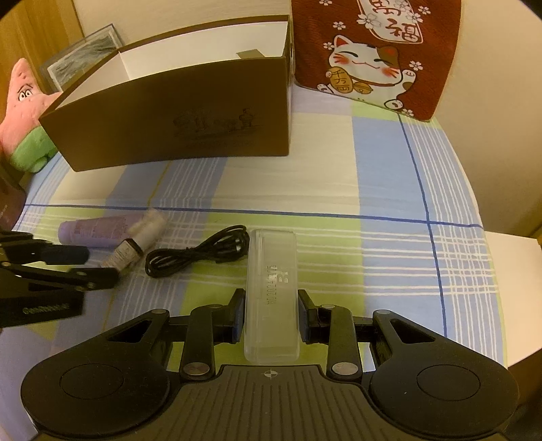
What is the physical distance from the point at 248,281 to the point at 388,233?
6.01 inches

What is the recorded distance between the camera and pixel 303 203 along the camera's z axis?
0.796 feet

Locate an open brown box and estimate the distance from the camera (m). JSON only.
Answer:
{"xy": [169, 126], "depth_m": 0.243}

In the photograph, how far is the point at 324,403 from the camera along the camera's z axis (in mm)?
45

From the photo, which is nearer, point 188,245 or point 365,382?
point 365,382

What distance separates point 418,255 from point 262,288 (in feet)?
0.53

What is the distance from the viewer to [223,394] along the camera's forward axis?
1.91 inches

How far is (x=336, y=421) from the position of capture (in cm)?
4.0

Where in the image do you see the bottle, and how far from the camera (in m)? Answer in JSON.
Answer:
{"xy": [136, 244], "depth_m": 0.213}

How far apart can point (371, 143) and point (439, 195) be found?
104 mm

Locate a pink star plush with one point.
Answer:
(24,102)

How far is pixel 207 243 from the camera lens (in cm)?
21.1

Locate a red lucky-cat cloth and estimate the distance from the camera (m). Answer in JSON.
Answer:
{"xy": [373, 51], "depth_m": 0.256}

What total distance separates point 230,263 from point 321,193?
11.2 centimetres

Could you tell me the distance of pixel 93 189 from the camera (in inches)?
11.17

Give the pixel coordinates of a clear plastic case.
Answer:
[271,288]

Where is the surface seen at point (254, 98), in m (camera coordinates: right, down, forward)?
(-0.015, -0.127, 0.212)

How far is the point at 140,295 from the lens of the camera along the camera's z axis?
20.4cm

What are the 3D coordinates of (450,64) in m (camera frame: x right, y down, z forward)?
(0.232, -0.221, 0.209)

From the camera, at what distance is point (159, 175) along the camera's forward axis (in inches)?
11.01

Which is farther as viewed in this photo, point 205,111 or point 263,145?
point 263,145

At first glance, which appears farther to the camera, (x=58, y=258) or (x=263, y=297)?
(x=58, y=258)
